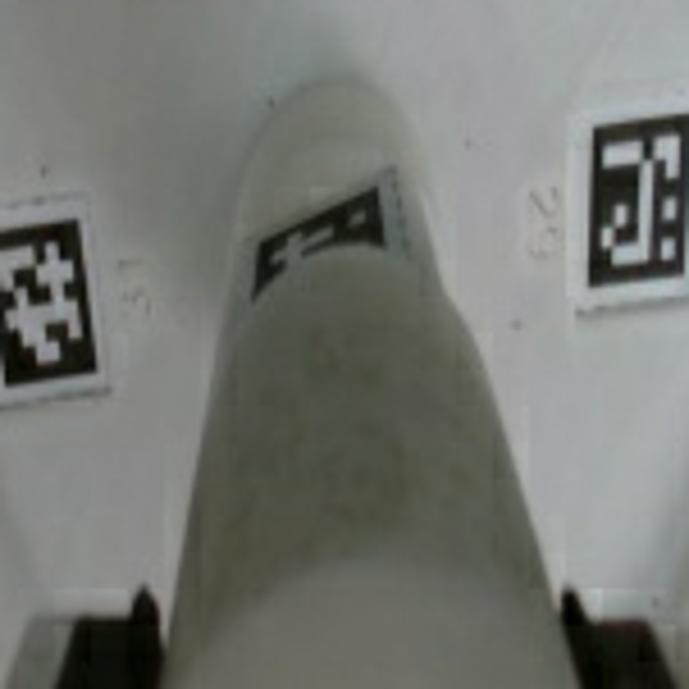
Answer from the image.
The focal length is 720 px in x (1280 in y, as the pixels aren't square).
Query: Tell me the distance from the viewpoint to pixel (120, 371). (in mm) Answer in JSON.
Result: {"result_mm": 170}
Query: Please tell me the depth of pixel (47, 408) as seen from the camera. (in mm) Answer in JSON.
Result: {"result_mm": 171}
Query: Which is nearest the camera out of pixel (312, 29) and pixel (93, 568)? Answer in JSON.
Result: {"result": "pixel (312, 29)"}
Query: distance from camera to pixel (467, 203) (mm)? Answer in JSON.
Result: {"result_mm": 164}
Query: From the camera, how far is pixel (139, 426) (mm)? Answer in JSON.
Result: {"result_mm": 173}
